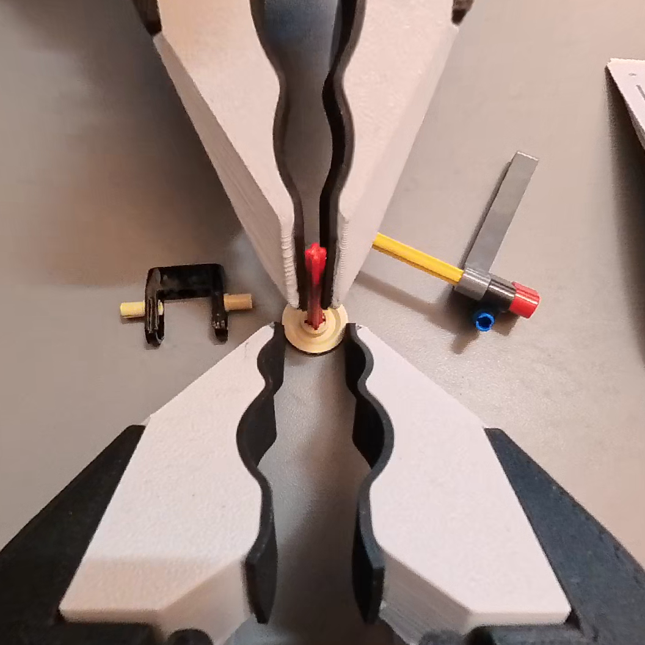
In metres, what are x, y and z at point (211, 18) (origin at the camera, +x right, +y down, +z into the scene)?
(-0.022, -0.058, 0.103)

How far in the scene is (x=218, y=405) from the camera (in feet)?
0.320

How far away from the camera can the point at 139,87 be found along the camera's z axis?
0.627 feet

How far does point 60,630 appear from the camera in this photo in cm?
5.6

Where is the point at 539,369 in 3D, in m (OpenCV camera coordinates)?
(0.068, 0.016, 0.154)

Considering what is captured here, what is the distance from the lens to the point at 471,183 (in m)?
0.180

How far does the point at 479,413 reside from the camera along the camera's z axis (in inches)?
5.83

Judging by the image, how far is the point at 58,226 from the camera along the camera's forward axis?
0.553ft

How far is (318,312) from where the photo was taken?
0.141 m

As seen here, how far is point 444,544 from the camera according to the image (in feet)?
0.226

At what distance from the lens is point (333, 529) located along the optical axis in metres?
0.134

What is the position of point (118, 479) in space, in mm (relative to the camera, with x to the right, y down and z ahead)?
(-34, 27, 79)
